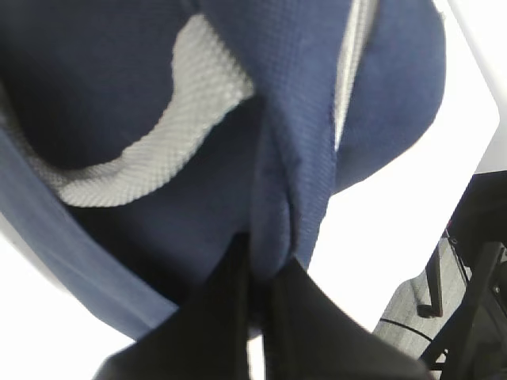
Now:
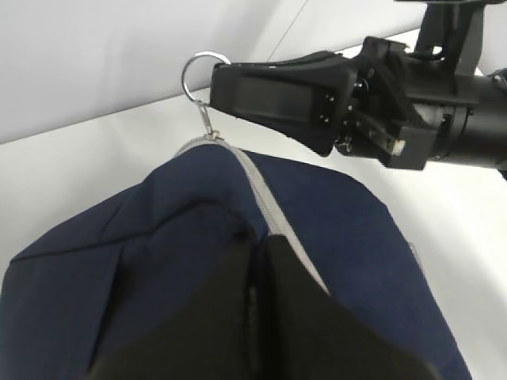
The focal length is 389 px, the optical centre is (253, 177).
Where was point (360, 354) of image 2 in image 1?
on the gripper
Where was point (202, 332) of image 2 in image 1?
on the gripper
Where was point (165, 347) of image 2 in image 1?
on the gripper
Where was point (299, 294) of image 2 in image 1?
on the gripper
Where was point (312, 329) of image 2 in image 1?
on the gripper
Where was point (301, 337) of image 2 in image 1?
on the gripper
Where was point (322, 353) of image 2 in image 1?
on the gripper
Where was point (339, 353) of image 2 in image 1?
on the gripper
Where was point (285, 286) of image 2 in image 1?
on the gripper
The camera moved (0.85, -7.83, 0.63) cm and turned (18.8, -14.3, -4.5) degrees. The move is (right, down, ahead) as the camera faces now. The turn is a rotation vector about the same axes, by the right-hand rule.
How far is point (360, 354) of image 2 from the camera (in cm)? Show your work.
Match in image 1: it moves with the camera, so can't triangulate
Estimated depth ≈ 6.0 cm
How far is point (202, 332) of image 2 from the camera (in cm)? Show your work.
Match in image 1: it moves with the camera, so can't triangulate
Estimated depth ≈ 6.7 cm
